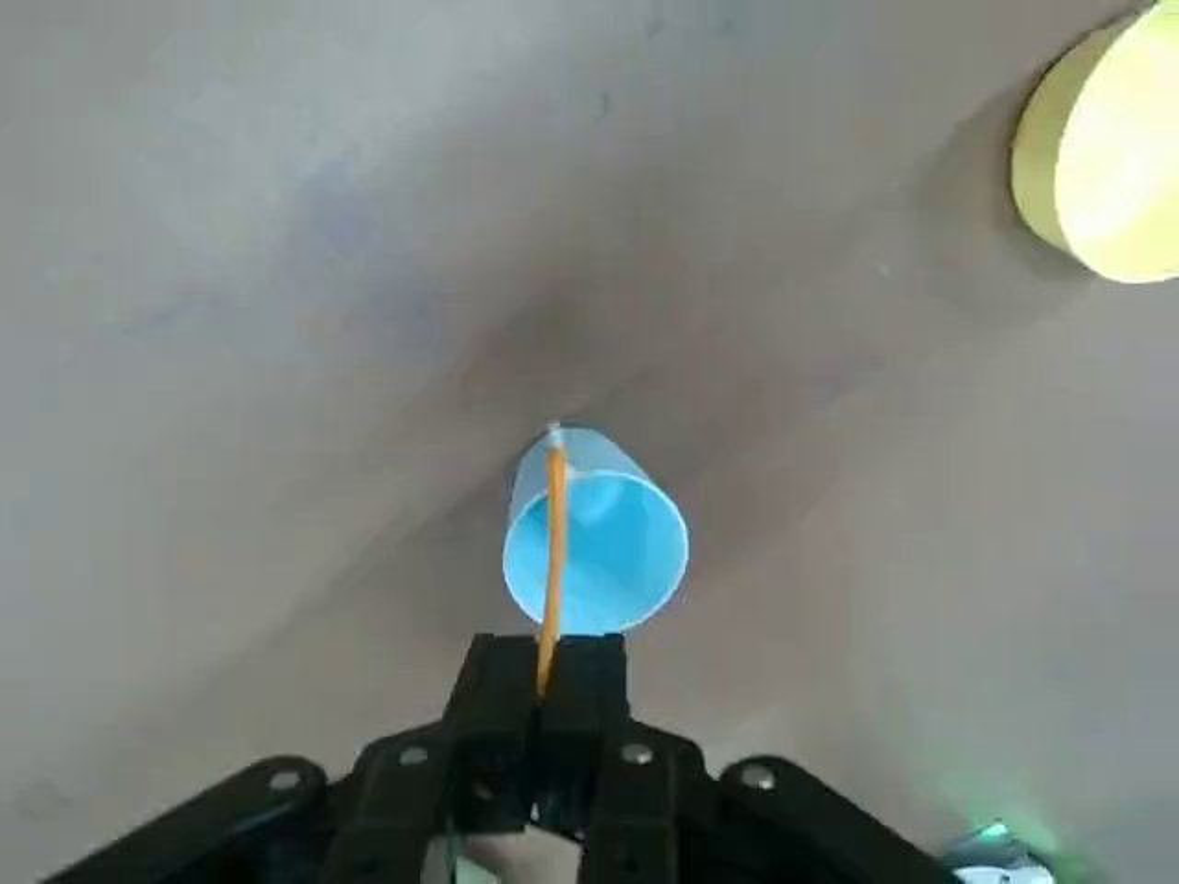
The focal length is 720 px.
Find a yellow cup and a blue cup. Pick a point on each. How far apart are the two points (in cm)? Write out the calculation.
Yellow cup: pixel (1106, 155), depth ≈ 34.1 cm
Blue cup: pixel (594, 535), depth ≈ 36.3 cm
Difference across the image ≈ 30.9 cm
Depth difference = 36.3 - 34.1 = 2.2 cm
Total distance = √(difference across the image² + depth difference²) = √(30.9² + 2.2²) = 31.0 cm
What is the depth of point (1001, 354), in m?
0.38
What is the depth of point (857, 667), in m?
0.46
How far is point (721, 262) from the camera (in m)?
0.33
